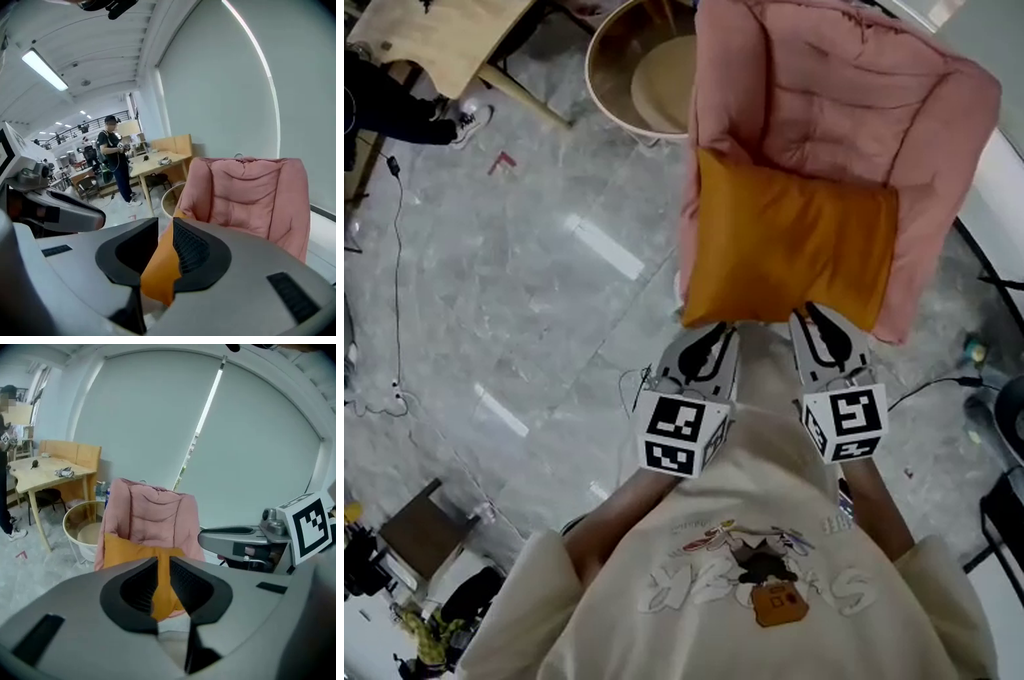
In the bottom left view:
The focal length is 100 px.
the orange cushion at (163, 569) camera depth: 39.9 centimetres.
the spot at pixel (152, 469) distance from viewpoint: 108.1 centimetres.
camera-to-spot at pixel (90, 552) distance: 69.7 centimetres.
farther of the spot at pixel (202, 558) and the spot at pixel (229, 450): The spot at pixel (229, 450).
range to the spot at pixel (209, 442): 81.8 centimetres.
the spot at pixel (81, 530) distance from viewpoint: 83.4 centimetres.
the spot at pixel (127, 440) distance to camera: 95.3 centimetres.
